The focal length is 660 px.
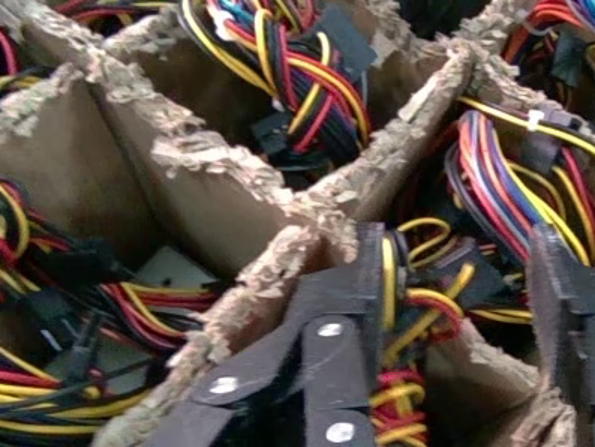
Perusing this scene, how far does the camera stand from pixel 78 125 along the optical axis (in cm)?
22.6

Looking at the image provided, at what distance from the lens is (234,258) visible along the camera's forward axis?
10.03 inches

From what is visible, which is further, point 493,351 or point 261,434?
point 493,351

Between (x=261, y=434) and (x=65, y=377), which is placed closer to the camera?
(x=261, y=434)

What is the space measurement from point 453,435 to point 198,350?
92mm

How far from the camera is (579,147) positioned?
0.202 m

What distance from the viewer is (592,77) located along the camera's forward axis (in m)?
0.267

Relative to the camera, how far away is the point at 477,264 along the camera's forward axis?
0.193m

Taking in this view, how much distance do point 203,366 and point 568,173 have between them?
130 mm

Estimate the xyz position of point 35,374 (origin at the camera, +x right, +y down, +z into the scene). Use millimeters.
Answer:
(-61, 36, 168)

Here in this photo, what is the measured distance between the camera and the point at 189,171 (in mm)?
223

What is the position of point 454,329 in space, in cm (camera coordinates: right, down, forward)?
(4.4, 2.9, 17.7)

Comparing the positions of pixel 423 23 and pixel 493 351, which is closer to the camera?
pixel 493 351

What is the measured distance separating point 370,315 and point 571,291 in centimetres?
4.0

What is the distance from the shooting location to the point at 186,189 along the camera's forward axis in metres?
0.235

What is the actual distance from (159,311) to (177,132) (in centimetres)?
6.9

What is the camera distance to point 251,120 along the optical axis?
264mm

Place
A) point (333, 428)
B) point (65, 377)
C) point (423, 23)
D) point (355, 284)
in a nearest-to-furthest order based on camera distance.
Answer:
point (333, 428) → point (355, 284) → point (65, 377) → point (423, 23)

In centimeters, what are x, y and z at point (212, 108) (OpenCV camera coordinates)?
(-3.0, -4.2, 25.3)

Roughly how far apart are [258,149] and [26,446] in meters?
0.129

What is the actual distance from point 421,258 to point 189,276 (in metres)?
0.114

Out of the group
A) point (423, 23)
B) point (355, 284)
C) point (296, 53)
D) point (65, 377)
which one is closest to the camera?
point (355, 284)

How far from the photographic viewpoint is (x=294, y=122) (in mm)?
208
